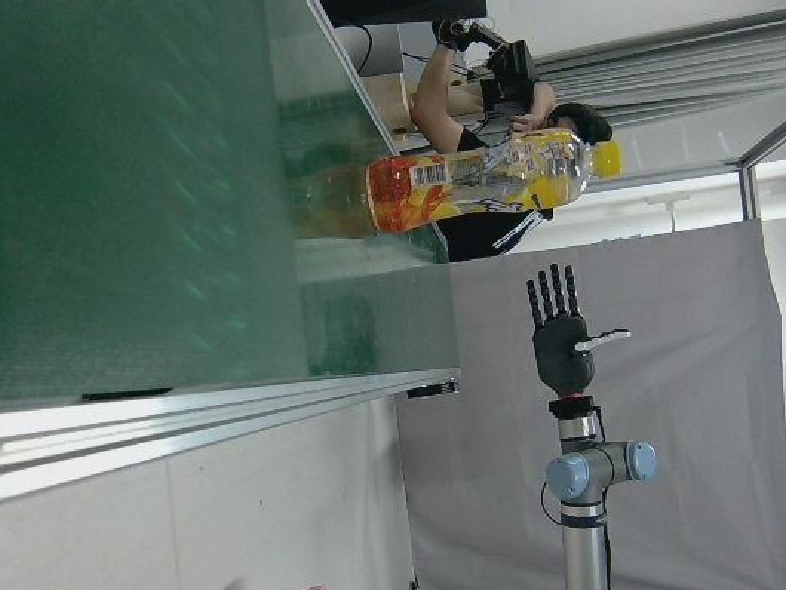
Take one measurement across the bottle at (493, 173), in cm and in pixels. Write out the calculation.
Physical size ≈ 6.2 cm
Edge pixels: (489, 146), (500, 211)
Size in pixels = √((500 − 489)² + (211 − 146)²) = 66 px
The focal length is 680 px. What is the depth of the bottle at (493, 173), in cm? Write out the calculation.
Depth = focal length × physical size / size in pixels = 680 × 6.2 / 66 = 63.9 cm
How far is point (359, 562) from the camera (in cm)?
121.6
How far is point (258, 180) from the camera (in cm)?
31.8
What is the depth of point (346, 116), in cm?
53.7
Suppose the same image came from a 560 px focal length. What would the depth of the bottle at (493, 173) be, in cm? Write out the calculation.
Depth = focal length × physical size / size in pixels = 560 × 6.2 / 66 = 52.6 cm
